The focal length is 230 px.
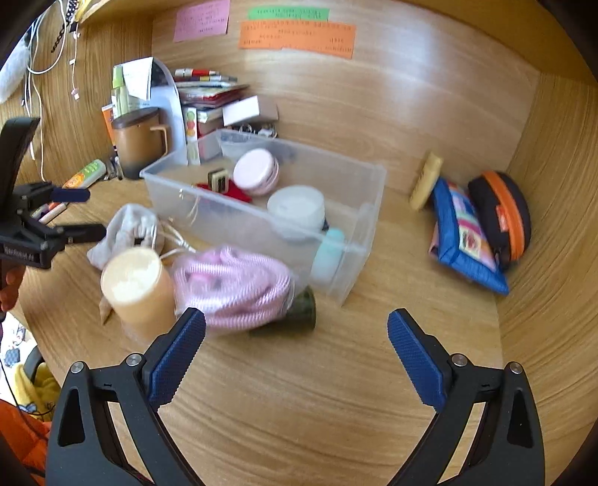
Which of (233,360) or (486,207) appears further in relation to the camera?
(486,207)

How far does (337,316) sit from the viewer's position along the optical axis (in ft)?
0.682

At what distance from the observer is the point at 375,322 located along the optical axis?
0.206 meters

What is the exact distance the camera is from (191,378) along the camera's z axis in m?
0.150

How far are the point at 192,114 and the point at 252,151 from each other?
0.470 ft

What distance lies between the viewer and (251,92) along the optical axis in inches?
14.14

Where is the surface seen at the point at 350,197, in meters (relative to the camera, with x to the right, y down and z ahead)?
(0.077, -0.071, 0.308)

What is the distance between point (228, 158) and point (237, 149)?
28 mm

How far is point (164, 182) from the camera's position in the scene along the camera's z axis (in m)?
0.202

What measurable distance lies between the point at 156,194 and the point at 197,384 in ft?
0.673

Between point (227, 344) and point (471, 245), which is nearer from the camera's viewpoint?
point (227, 344)

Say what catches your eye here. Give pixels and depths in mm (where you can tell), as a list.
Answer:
- tan-lidded cup (130,284): 130 mm
- clear plastic bin (359,209)
- pink-lidded jar (256,169): 282 mm
- white tub (299,209): 245 mm
- wooden desk (336,392): 158 mm
- dark green cup (299,311): 170 mm

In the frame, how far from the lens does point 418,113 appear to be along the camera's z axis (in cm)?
28.6

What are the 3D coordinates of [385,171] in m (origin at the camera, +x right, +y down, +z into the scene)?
(0.111, -0.095, 0.260)

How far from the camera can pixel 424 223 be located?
1.084ft

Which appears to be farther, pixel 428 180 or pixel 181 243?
pixel 428 180

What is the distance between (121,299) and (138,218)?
0.350 feet

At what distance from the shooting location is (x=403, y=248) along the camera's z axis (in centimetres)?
28.4
